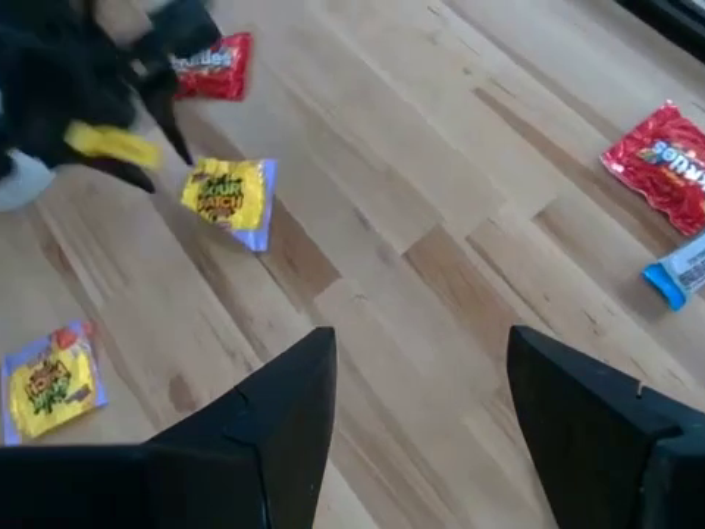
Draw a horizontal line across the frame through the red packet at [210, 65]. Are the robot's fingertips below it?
Yes.

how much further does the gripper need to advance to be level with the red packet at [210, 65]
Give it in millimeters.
369 mm forward.

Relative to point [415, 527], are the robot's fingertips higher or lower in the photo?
The robot's fingertips are higher in the photo.

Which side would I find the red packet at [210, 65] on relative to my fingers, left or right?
Left, I think.

